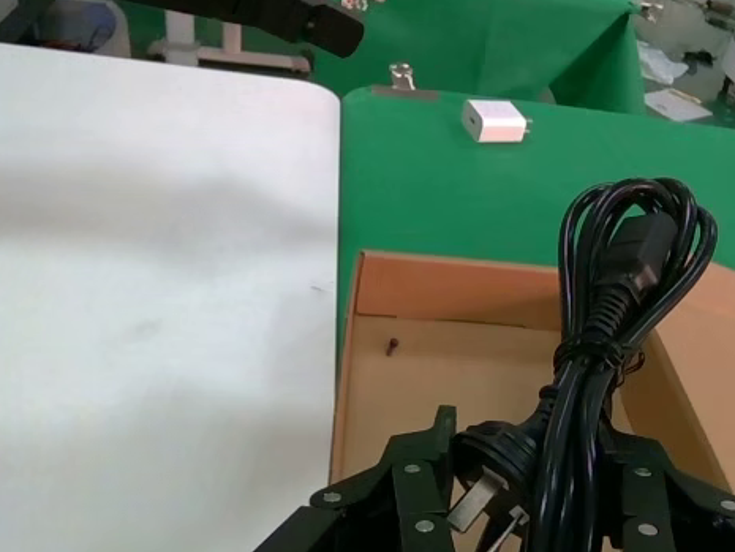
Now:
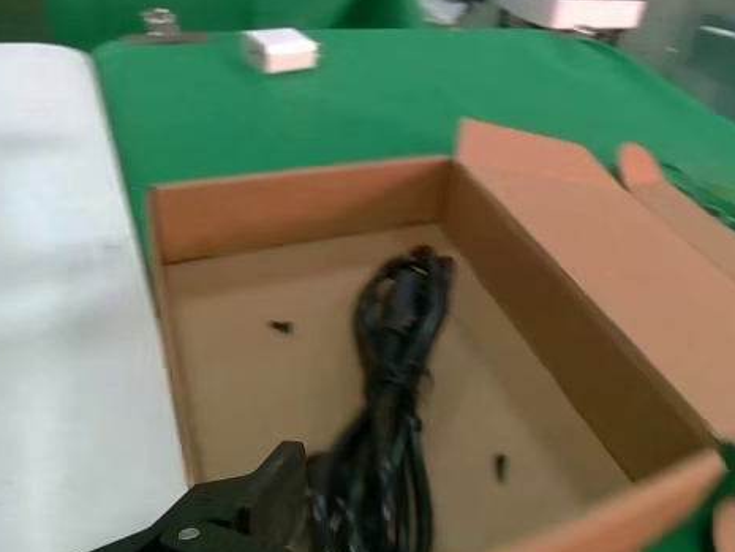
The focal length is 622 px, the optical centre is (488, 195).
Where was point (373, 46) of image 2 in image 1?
[580, 127]
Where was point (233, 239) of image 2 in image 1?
[412, 308]
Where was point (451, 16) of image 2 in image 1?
[671, 76]
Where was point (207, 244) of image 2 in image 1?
[391, 307]
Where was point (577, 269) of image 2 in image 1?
[721, 438]
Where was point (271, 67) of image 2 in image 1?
[483, 137]
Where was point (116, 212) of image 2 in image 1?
[328, 255]
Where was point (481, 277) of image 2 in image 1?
[625, 404]
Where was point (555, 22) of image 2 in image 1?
out of view
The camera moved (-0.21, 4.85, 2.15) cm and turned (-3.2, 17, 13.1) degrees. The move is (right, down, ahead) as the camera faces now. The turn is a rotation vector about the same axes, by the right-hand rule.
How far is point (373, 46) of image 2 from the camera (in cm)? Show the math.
Match in image 1: (580, 127)
Lens distortion: small
With the camera's turn undone = (580, 127) rotated by (3.2, -17, -13.1) degrees = (373, 93)
Disparity in y = 93 - 46 = 47 px
Pixels from centre = 93 - 195 = -102 px
Depth = (focal length · move down - pixels from centre · move ahead) / disparity = (622 · 4.85 - (-102) · 2.15) / 47 = (3016.7 - (-219.3)) / 47 = 3236 / 47 = 68.9 cm
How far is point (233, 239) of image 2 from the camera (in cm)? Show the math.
Match in image 1: (412, 308)
Lens distortion: small
With the camera's turn undone = (412, 308) rotated by (3.2, -17, -13.1) degrees = (242, 317)
Disparity in y = 317 - 239 = 78 px
Pixels from centre = 317 - 195 = 122 px
Depth = (focal length · move down - pixels from centre · move ahead) / disparity = (622 · 4.85 - 122 · 2.15) / 78 = (3016.7 - 262.3) / 78 = 2754.4 / 78 = 35.3 cm
